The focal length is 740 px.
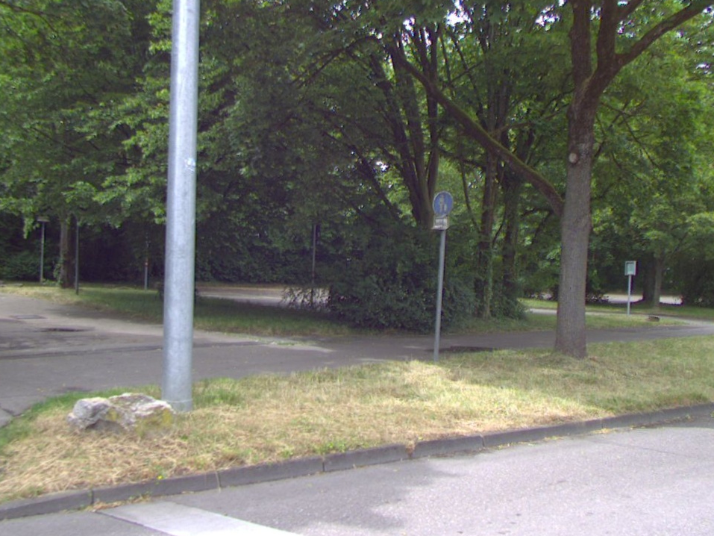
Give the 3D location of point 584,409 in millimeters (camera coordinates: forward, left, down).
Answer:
(8762, -2567, 1561)

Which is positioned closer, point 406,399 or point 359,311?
point 406,399

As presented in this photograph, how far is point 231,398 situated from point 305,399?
79 centimetres

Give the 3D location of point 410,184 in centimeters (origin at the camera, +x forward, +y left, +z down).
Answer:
(2175, -149, -232)

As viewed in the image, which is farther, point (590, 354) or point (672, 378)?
point (590, 354)

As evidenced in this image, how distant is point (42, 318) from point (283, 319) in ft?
19.6

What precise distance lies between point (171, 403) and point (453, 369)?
5.00 metres

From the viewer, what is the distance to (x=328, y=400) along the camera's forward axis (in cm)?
806

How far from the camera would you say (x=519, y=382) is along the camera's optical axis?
10217 millimetres

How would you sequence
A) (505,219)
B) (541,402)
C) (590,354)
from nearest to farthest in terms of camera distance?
(541,402)
(590,354)
(505,219)

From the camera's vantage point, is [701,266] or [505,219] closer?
[505,219]

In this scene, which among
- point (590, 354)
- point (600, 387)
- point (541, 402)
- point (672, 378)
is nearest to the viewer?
point (541, 402)

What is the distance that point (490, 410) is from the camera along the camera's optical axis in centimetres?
834

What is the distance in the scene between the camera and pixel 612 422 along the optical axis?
889 centimetres

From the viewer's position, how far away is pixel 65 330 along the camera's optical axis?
572 inches

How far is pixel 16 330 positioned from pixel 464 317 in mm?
12325

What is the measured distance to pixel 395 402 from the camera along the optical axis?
27.0 ft

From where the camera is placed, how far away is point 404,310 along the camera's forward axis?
1899 centimetres

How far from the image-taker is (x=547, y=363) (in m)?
12.5

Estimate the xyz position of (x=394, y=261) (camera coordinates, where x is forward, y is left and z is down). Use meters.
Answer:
(20.09, -0.95, -0.15)

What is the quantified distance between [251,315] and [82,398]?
40.7 feet

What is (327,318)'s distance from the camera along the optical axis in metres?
19.6

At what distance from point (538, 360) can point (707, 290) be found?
1311 inches
